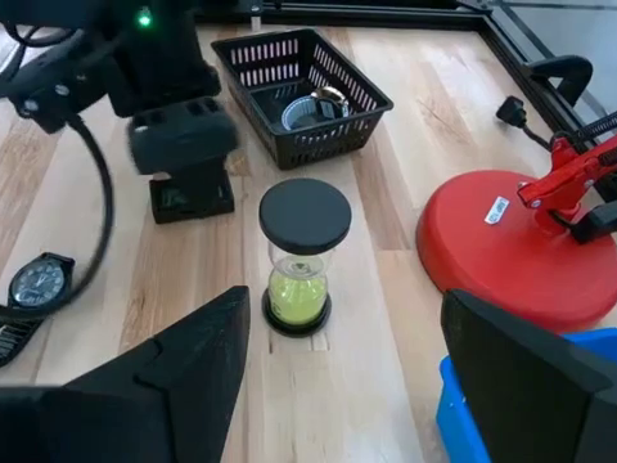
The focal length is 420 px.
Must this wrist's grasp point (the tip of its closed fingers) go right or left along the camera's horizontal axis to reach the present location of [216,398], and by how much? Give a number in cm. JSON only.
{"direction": "left", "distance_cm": 2.8}

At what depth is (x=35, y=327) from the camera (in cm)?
25.8

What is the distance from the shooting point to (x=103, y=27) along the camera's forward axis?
0.765 ft

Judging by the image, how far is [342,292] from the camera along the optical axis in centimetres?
29.6

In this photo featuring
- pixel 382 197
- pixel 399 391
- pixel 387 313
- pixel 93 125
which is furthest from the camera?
pixel 93 125

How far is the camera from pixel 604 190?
1.240ft

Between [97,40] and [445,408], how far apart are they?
281 mm

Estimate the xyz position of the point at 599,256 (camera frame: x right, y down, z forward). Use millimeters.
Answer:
(210, 18, 301)

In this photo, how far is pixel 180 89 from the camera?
0.847 feet

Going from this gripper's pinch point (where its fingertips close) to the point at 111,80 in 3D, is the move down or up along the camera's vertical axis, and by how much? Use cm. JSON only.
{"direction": "up", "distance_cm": 10.7}

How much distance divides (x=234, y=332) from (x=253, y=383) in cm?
17.6

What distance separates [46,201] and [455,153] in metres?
0.360

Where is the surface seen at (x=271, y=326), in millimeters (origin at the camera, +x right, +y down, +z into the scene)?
(-24, 61, 272)

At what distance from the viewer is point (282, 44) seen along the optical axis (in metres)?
0.431

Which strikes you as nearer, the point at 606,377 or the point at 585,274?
the point at 606,377

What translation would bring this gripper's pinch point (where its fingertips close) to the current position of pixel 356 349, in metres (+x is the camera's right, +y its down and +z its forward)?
(0.021, 0.057, 0.161)

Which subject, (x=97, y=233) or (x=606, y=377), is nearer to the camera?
(x=606, y=377)

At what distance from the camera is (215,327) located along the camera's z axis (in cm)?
8.1

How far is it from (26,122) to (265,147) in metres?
0.223

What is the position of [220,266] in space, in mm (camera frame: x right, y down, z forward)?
(-63, 25, 302)

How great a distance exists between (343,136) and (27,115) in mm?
229

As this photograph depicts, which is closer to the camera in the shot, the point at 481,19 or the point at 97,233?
the point at 97,233

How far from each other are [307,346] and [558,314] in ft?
0.534

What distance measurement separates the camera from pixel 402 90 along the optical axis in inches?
18.57

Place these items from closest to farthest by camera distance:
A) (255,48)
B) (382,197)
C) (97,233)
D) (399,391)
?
1. (399,391)
2. (97,233)
3. (382,197)
4. (255,48)

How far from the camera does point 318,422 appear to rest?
240 millimetres

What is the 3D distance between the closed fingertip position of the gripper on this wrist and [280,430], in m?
0.158
